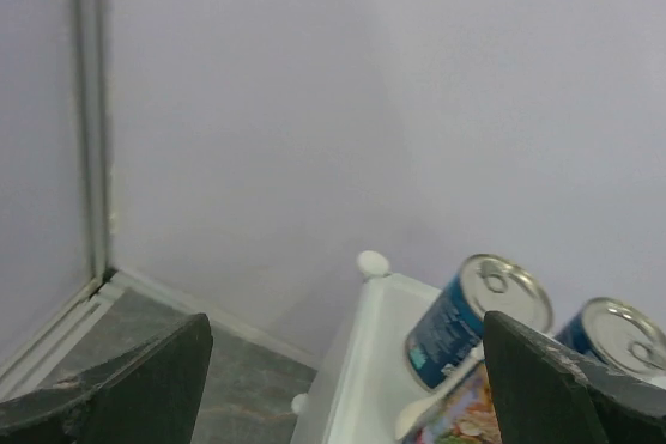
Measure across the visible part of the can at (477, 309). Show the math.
Actual size ≈ 12.9 cm
Endpoints: (404, 347), (534, 280)
Size in pixels = √((534 - 404)² + (347 - 280)²) = 146 px
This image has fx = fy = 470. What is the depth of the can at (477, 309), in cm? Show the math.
Distance from the camera = focal length · actual size / size in pixels = 470 · 12.9 / 146 = 41.5 cm
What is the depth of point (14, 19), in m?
0.449
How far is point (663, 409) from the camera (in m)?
0.072
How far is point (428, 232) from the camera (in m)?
0.574
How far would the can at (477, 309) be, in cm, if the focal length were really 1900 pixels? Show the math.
Distance from the camera = focal length · actual size / size in pixels = 1900 · 12.9 / 146 = 167.9 cm
